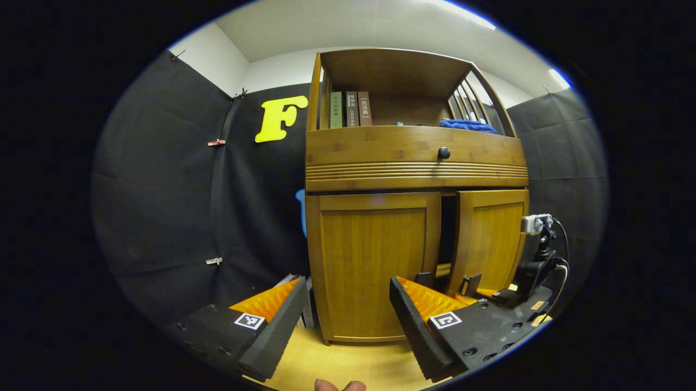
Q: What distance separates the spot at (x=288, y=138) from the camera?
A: ~786 mm
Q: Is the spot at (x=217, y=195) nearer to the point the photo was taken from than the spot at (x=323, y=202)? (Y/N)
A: N
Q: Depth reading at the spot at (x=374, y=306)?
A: ~337 mm
